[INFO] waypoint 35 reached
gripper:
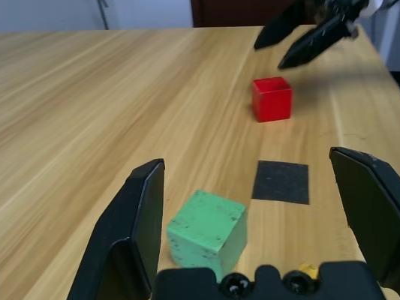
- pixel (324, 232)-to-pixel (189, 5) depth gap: 166.5 centimeters
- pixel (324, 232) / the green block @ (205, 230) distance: 9.8 centimeters
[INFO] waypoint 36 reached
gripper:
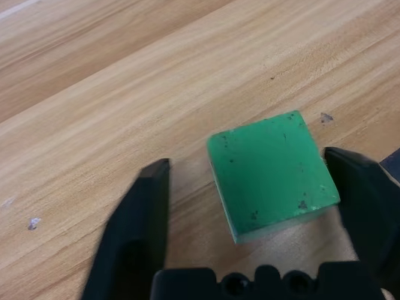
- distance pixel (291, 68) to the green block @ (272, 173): 9.0 centimeters
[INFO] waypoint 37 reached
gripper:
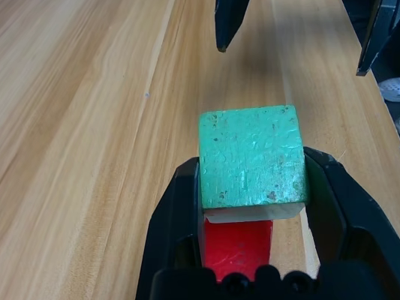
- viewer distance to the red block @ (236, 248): 15.9 centimeters
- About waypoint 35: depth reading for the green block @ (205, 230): 18.4 centimeters
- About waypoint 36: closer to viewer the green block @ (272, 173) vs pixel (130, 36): the green block @ (272, 173)
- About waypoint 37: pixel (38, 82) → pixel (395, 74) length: 148.9 centimeters
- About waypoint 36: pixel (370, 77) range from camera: 16.6 centimeters
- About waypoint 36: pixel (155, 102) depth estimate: 17.4 centimeters
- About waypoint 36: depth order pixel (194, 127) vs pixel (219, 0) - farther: pixel (219, 0)
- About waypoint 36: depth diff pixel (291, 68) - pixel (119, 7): -3.3 centimeters
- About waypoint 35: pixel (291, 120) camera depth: 35.4 centimeters
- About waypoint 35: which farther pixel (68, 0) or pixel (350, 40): pixel (68, 0)
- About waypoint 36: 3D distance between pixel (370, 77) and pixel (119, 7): 16.9 centimeters
